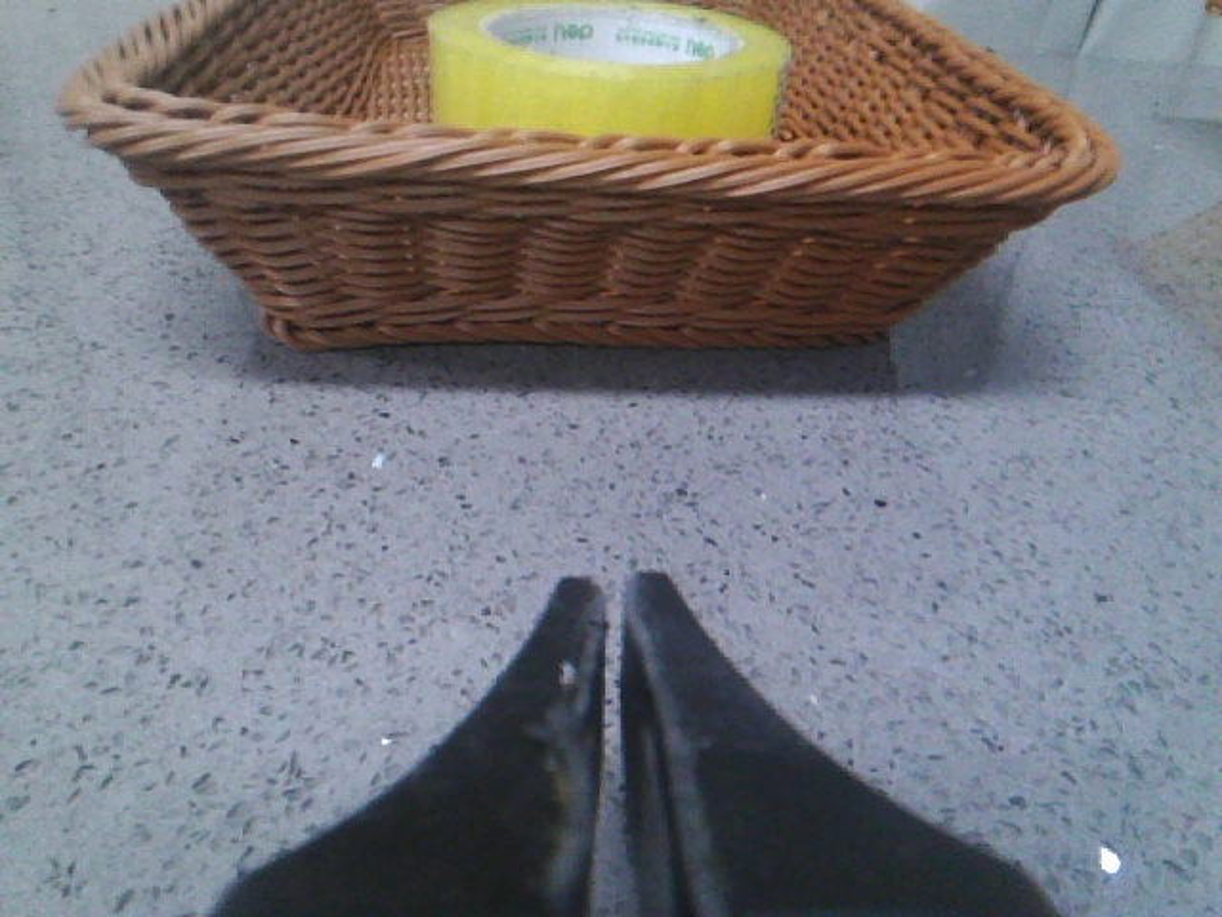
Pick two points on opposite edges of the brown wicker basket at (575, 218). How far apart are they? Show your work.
True span ≈ 21.3 cm
Edge pixels: (132, 173), (1114, 173)
Span in pixels = 1114 - 132 = 982 px
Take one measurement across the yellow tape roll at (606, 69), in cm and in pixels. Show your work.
True span ≈ 10.2 cm
Edge pixels: (431, 64), (784, 72)
Span in pixels = √((784 - 431)² + (72 - 64)²) = 353 px
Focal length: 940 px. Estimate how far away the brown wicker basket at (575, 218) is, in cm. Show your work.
Distance = focal length · true span / span in pixels = 940 · 21.3 / 982 = 20.4 cm
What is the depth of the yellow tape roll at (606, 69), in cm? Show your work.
Distance = focal length · true span / span in pixels = 940 · 10.2 / 353 = 27.2 cm
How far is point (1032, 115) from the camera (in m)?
0.248
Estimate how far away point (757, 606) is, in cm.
18.5
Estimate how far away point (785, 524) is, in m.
0.205
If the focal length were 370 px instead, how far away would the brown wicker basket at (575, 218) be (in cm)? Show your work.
Distance = focal length · true span / span in pixels = 370 · 21.3 / 982 = 8.0 cm
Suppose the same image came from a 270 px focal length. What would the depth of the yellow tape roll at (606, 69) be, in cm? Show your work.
Distance = focal length · true span / span in pixels = 270 · 10.2 / 353 = 7.8 cm
